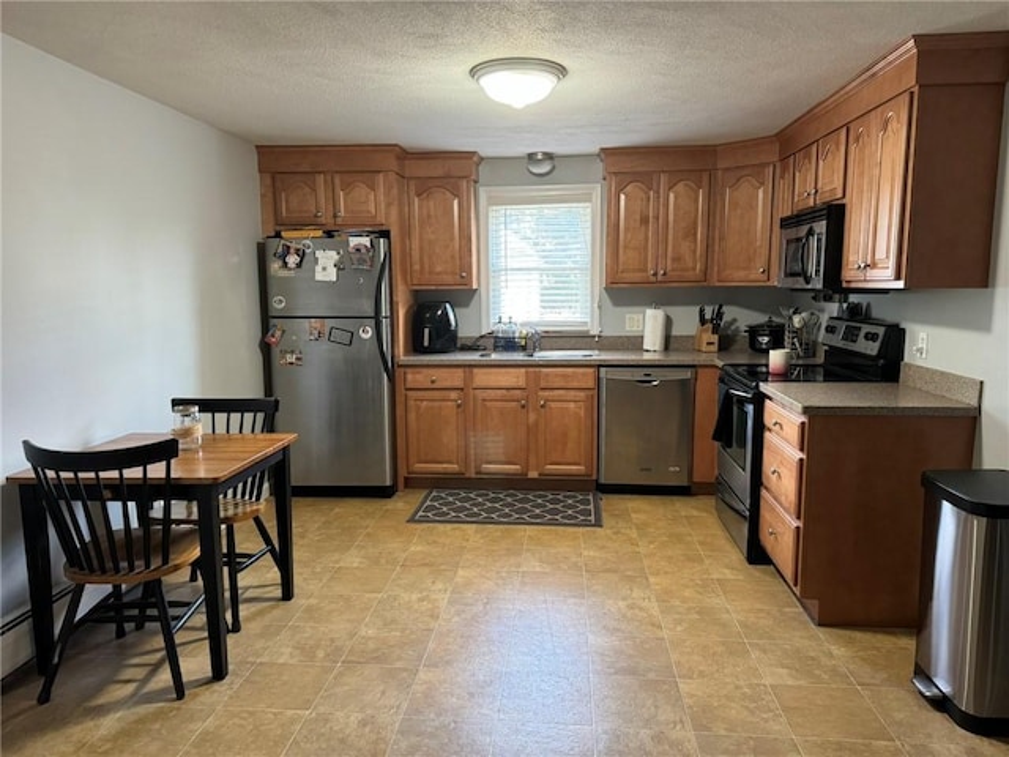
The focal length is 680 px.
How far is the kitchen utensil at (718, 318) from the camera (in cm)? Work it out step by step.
Edges: (720, 303), (714, 333)
Physical size ≈ 20.9 cm
Size in pixels = sqrt((720 - 714)^2 + (333 - 303)^2) = 31 px
Depth = focal length * physical size / size in pixels = 680 * 20.9 / 31 = 458.5 cm
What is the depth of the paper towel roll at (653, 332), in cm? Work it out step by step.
Edges: (656, 307), (653, 352)
Physical size ≈ 30.7 cm
Size in pixels = sqrt((656 - 653)^2 + (352 - 307)^2) = 45 px
Depth = focal length * physical size / size in pixels = 680 * 30.7 / 45 = 463.9 cm
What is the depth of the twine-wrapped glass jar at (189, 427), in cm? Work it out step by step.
Edges: (187, 405), (187, 449)
Physical size ≈ 18.0 cm
Size in pixels = 449 - 405 = 44 px
Depth = focal length * physical size / size in pixels = 680 * 18.0 / 44 = 278.2 cm
